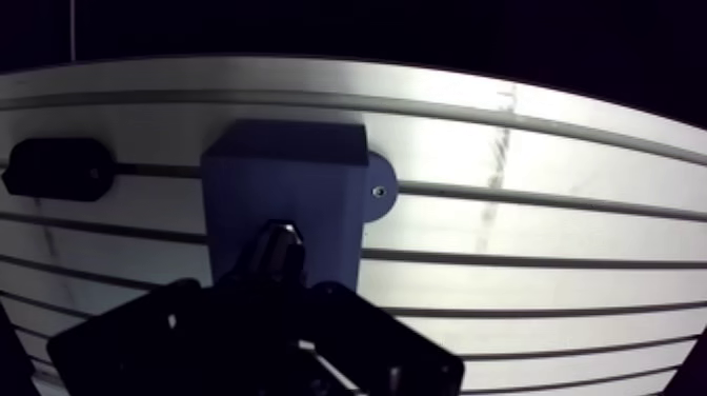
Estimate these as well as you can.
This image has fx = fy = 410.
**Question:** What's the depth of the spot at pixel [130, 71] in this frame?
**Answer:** Roughly 0.215m.

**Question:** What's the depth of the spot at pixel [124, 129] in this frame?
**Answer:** Roughly 0.232m.

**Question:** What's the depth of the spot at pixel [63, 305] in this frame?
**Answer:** Roughly 0.306m.

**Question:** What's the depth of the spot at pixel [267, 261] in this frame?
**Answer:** Roughly 0.149m.

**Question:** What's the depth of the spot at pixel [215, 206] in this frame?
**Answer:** Roughly 0.176m.

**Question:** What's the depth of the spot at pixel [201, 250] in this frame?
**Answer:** Roughly 0.272m.

